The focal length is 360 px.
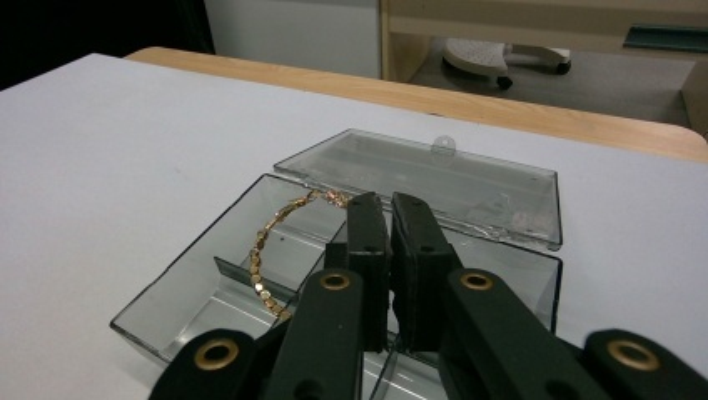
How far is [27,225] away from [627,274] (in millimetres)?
430

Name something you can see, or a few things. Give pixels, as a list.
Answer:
- smoky clear compartment box [171, 304]
- gold chain bracelet [254, 254]

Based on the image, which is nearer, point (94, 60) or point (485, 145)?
point (485, 145)

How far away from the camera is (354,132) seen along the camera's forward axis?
343 mm

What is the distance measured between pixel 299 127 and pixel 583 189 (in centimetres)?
25.4

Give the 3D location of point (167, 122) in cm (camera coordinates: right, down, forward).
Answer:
(-20.1, -8.4, 39.2)

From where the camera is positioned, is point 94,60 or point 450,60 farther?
point 450,60

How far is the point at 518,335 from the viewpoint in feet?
0.181

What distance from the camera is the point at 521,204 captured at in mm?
242

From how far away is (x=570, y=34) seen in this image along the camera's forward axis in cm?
116.8

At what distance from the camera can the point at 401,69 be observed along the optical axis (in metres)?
1.645

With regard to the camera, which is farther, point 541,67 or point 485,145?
point 541,67

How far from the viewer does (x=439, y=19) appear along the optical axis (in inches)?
51.28

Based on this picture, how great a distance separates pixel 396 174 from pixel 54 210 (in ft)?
0.929

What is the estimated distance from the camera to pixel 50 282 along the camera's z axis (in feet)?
0.793

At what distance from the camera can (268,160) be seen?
0.326 meters

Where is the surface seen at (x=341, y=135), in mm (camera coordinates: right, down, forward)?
(-11, -59, 337)

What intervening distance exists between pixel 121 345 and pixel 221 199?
0.124 metres
